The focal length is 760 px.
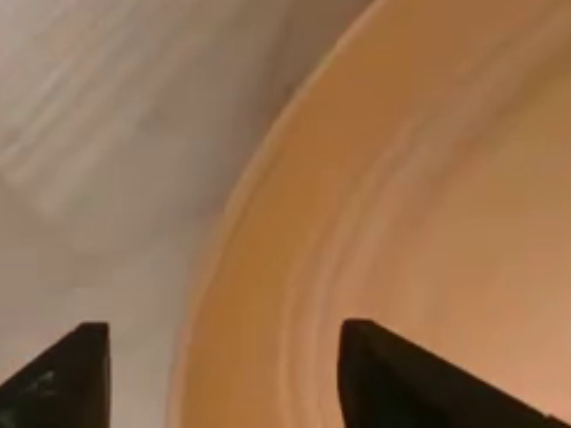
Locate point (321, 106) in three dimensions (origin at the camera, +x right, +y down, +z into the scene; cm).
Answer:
(0.5, -1.8, 12.8)

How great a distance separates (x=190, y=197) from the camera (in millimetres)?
138

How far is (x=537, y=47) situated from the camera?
132 mm

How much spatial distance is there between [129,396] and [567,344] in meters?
0.09

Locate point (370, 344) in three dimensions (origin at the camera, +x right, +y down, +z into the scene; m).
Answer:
(0.010, 0.016, 0.096)

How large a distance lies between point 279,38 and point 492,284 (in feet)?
0.21

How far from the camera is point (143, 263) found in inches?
5.70

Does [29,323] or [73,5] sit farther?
[29,323]

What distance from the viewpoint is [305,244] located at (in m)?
0.14

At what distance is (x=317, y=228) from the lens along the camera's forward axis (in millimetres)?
139

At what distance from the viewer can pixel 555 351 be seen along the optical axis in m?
0.16

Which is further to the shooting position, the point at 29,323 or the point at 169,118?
the point at 29,323

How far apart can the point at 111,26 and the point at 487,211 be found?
7.5cm

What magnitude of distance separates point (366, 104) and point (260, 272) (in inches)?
1.37

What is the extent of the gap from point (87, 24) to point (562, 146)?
8.4cm

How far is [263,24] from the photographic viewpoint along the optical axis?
4.84 inches

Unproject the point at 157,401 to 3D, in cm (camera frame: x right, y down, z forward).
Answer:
(-2.8, 4.1, 16.4)

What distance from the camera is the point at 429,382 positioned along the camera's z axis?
0.09m

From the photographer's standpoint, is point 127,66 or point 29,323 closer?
point 127,66

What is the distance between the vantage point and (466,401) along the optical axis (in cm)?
8.1

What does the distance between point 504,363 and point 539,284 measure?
1.8 cm
